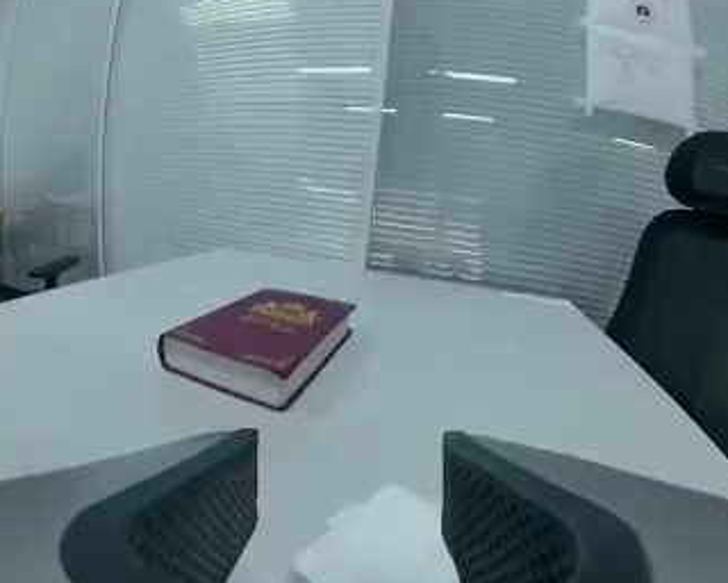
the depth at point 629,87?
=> I'd estimate 26.0 inches.
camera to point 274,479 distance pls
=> Maybe 9.2 inches.
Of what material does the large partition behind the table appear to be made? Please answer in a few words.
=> Glass panels
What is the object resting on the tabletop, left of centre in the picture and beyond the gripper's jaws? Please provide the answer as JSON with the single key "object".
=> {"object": "book"}
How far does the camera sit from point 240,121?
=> The camera is 36.5 inches from point 240,121.
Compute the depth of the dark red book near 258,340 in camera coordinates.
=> Approximately 13.8 inches.
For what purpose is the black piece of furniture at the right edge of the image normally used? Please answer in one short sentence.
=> It is normally used for sitting.
